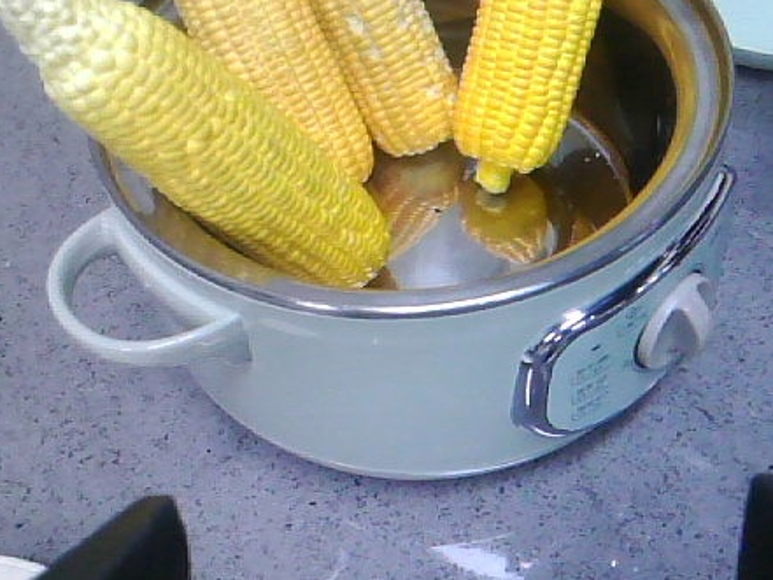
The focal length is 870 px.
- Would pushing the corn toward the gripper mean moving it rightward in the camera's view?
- Yes.
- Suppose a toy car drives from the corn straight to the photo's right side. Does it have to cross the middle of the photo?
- Yes.
